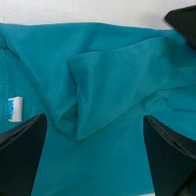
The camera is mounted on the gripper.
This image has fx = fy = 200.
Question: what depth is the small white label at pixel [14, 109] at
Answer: 21.6 cm.

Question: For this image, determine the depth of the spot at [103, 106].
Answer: 21.7 cm.

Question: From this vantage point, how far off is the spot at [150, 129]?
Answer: 12.7 cm.

